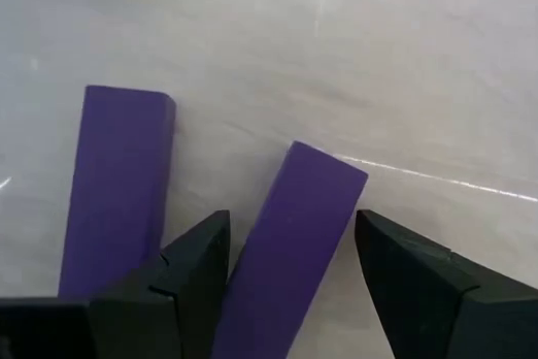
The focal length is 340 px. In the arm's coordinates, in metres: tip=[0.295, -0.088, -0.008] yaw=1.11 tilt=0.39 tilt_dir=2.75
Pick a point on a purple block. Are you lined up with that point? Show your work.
Purple block: pixel (304, 218)
Going straight down, the gripper lands at: (301, 226)
Offset right in the image ≈ 0.000 m
Offset up in the image ≈ 0.004 m
Image right, in the arm's axes = (cos(yaw), sin(yaw)) = (cos(1.11), sin(1.11)) = (0.445, 0.896)
Image up, in the arm's axes = (-sin(yaw), cos(yaw)) = (-0.896, 0.445)
Move = offset right × image right + offset up × image up = 0.000 × (0.445, 0.896) + 0.004 × (-0.896, 0.445) = (-0.004, 0.002) m
Goal = tip + move = (0.295, -0.088) + (-0.004, 0.002) = (0.291, -0.086) m
Distance to move = √((-0.004)² + 0.002²) = 0.004 m
Lined up (within 0.02 m)? 0.004 < 0.02, so yes
